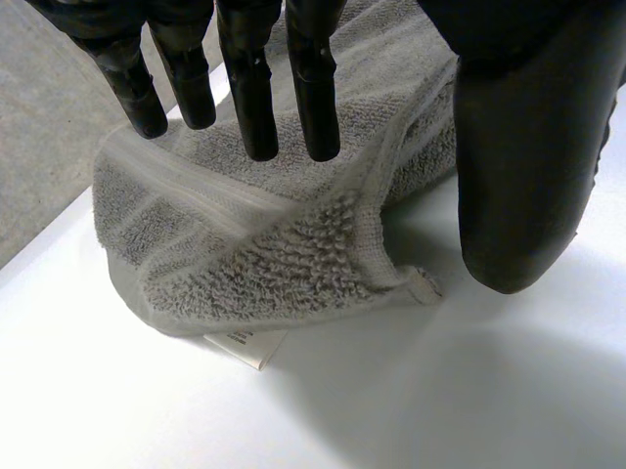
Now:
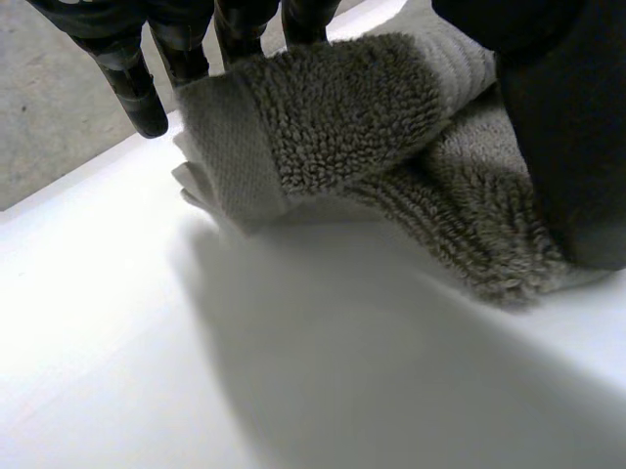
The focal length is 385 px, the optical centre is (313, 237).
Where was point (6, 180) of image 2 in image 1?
out of view
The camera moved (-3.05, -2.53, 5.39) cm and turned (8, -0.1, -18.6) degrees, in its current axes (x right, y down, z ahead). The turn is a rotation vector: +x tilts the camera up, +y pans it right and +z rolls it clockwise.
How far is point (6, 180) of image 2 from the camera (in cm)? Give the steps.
Same point in image 1: out of view, so can't triangulate
Depth by eye ≈ 51.5 cm
